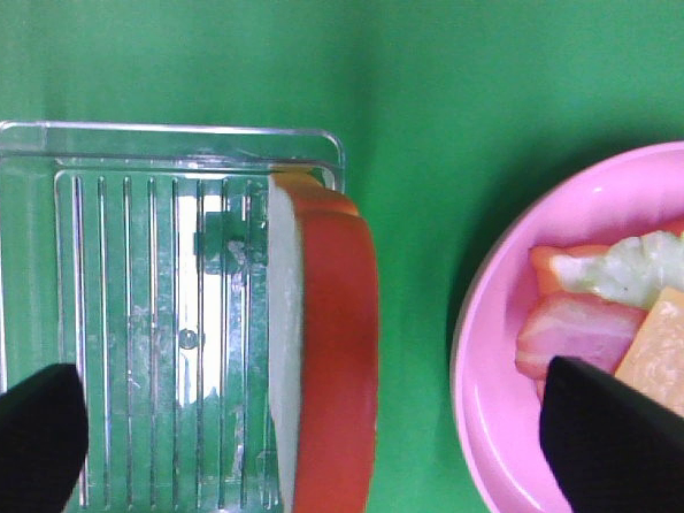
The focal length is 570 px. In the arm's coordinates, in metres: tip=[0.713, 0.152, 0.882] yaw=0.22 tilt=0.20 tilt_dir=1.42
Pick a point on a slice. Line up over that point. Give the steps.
Slice: at (322, 269)
Spot straight below the gripper: (308, 374)
Offset right in the image ≈ 0.003 m
Offset up in the image ≈ 0.024 m
Image right, in the arm's axes = (cos(yaw), sin(yaw)) = (cos(0.22), sin(0.22)) = (0.976, 0.218)
Image up, in the arm's axes = (-sin(yaw), cos(yaw)) = (-0.218, 0.976)
Move = offset right * image right + offset up * image up = 0.003 * (0.976, 0.218) + 0.024 * (-0.218, 0.976) = (-0.002, 0.024) m
New position = tip + move = (0.713, 0.152) + (-0.002, 0.024) = (0.711, 0.176) m
Distance to move = sqrt((-0.002)^2 + 0.024^2) = 0.024 m
Lined up before the move (within 0.02 m)? 0.024 >= 0.02, so no
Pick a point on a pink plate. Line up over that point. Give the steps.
Pink plate: at (631, 192)
Spot straight below the gripper: (308, 374)
Offset right in the image ≈ 0.160 m
Offset up in the image ≈ 0.035 m
Image right, in the arm's axes = (cos(yaw), sin(yaw)) = (cos(0.22), sin(0.22)) = (0.976, 0.218)
Image up, in the arm's axes = (-sin(yaw), cos(yaw)) = (-0.218, 0.976)
Move = offset right * image right + offset up * image up = 0.160 * (0.976, 0.218) + 0.035 * (-0.218, 0.976) = (0.149, 0.069) m
New position = tip + move = (0.713, 0.152) + (0.149, 0.069) = (0.862, 0.221) m
Distance to move = sqrt(0.149^2 + 0.069^2) = 0.164 m
Lined up before the move (within 0.02 m)? 0.164 >= 0.02, so no
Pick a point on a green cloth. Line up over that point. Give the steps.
Green cloth: at (462, 106)
Spot straight below the gripper: (308, 374)
Offset right in the image ≈ 0.082 m
Offset up in the image ≈ 0.074 m
Image right, in the arm's axes = (cos(yaw), sin(yaw)) = (cos(0.22), sin(0.22)) = (0.976, 0.218)
Image up, in the arm's axes = (-sin(yaw), cos(yaw)) = (-0.218, 0.976)
Move = offset right * image right + offset up * image up = 0.082 * (0.976, 0.218) + 0.074 * (-0.218, 0.976) = (0.064, 0.090) m
New position = tip + move = (0.713, 0.152) + (0.064, 0.090) = (0.777, 0.242) m
Distance to move = sqrt(0.064^2 + 0.090^2) = 0.110 m
Lined up before the move (within 0.02 m)? 0.110 >= 0.02, so no
